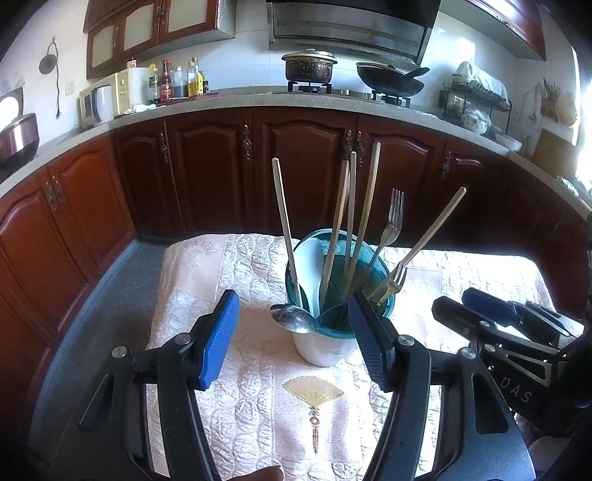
nearer the camera, point x=333, y=386 or point x=304, y=88 ... Point x=333, y=386.
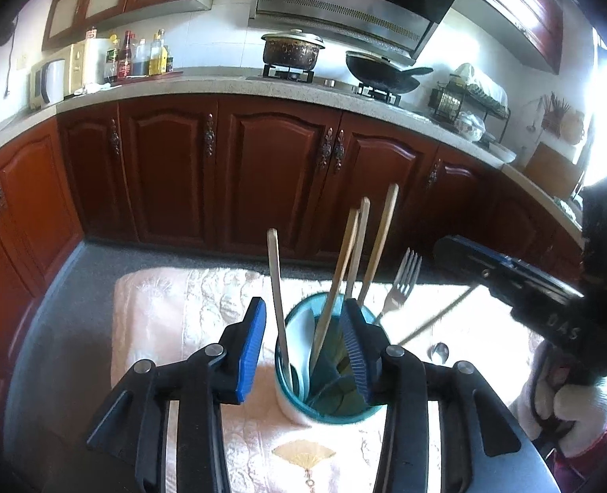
nearer the camera, point x=310, y=381 or point x=232, y=291 ... Point x=310, y=381.
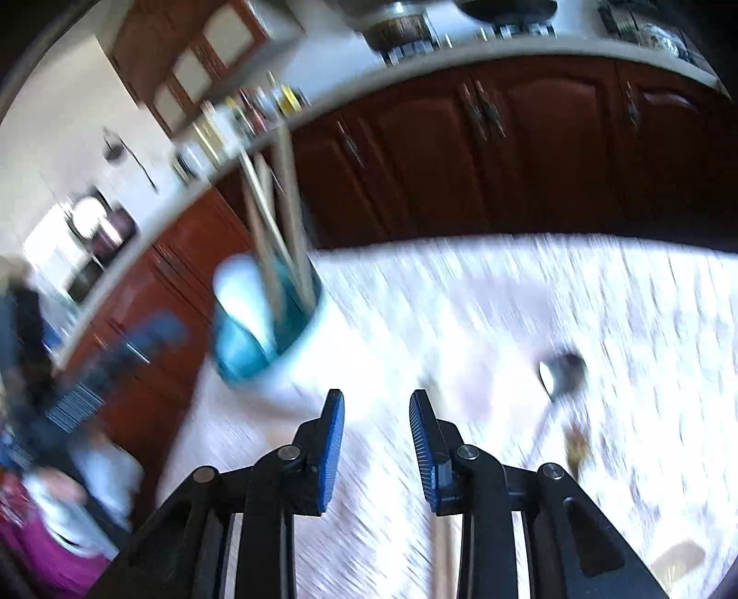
nearer the camera, point x=615, y=330 or point x=187, y=282 ... Point x=615, y=330.
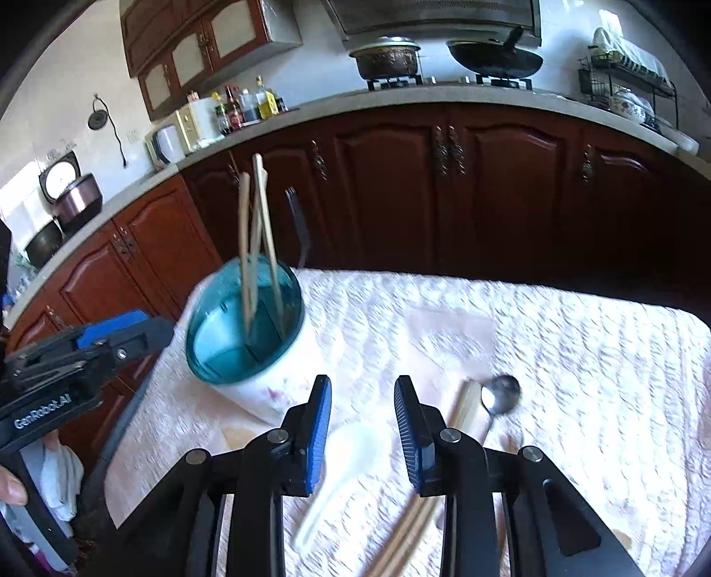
nearer the camera, point x=298, y=375 or point x=148, y=170 ... Point x=298, y=375.
